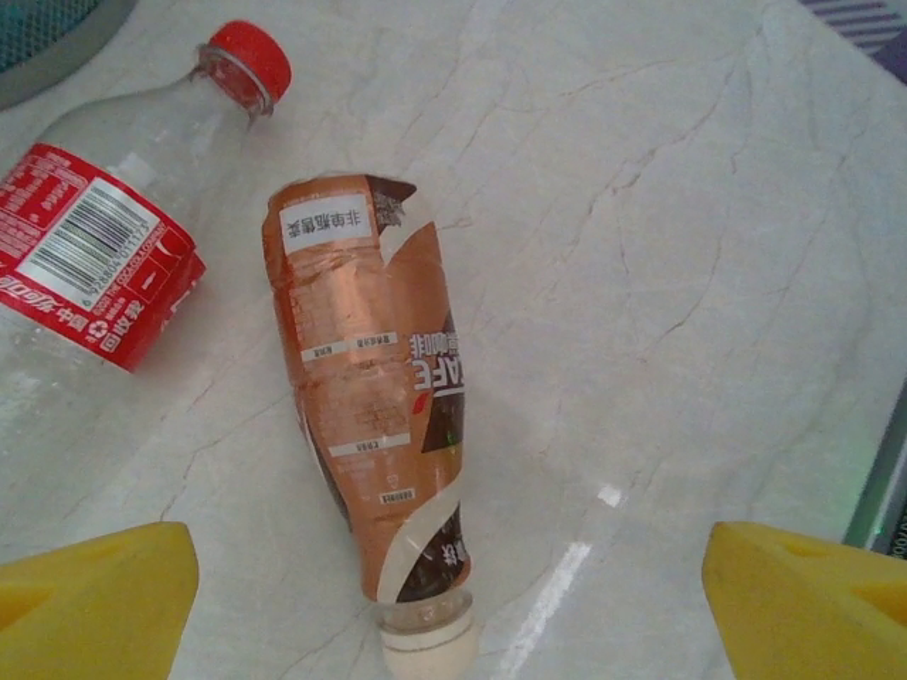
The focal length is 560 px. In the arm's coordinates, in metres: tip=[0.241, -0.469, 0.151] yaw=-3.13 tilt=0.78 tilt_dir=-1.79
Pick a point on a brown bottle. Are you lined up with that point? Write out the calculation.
Brown bottle: pixel (376, 439)
Spot straight below the gripper: (387, 536)
Gap right in the image: about -0.005 m
Gap up in the image: about 0.029 m
Image right, in the arm's axes = (cos(yaw), sin(yaw)) = (cos(-3.13), sin(-3.13)) = (-1.000, -0.012)
Image up, in the arm's axes = (-sin(yaw), cos(yaw)) = (0.012, -1.000)
Move = gap right * image right + gap up * image up = -0.005 * (-1.000, -0.012) + 0.029 * (0.012, -1.000) = (0.005, -0.029) m
New position = tip + move = (0.241, -0.469) + (0.005, -0.029) = (0.246, -0.498) m
Distance to move = sqrt(0.005^2 + (-0.029)^2) = 0.029 m
Lined up (within 0.02 m)? 0.029 >= 0.02, so no
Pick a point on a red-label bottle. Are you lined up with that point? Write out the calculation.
Red-label bottle: pixel (85, 269)
Spot straight below the gripper: (387, 536)
Gap right in the image: about -0.088 m
Gap up in the image: about 0.072 m
Image right, in the arm's axes = (cos(yaw), sin(yaw)) = (cos(-3.13), sin(-3.13)) = (-1.000, -0.012)
Image up, in the arm's axes = (-sin(yaw), cos(yaw)) = (0.012, -1.000)
Move = gap right * image right + gap up * image up = -0.088 * (-1.000, -0.012) + 0.072 * (0.012, -1.000) = (0.089, -0.071) m
New position = tip + move = (0.241, -0.469) + (0.089, -0.071) = (0.330, -0.540) m
Distance to move = sqrt(0.089^2 + (-0.071)^2) = 0.114 m
Lined up (within 0.02 m)? 0.114 >= 0.02, so no
